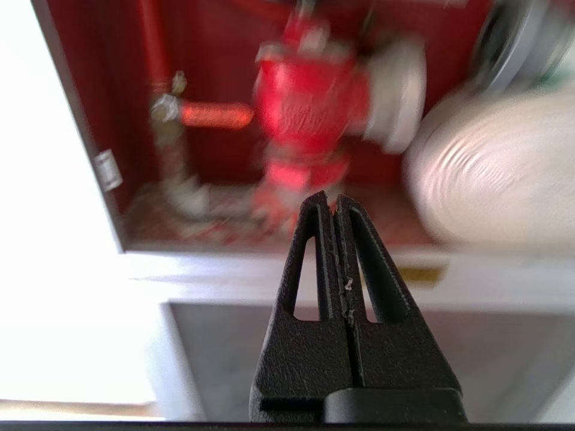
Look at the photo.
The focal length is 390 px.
How far from the camera would you say the spot at pixel 501,339 is? (in cm)
=> 47.8 centimetres
I need to know which of the spot at pixel 119,208 and the spot at pixel 336,120 is farther from the camera.
=> The spot at pixel 119,208
Which one is more in the foreground, the spot at pixel 87,18 or the spot at pixel 120,133?
=> The spot at pixel 87,18
Check whether the spot at pixel 163,391 lies at a greater depth than the spot at pixel 406,144.
=> Yes
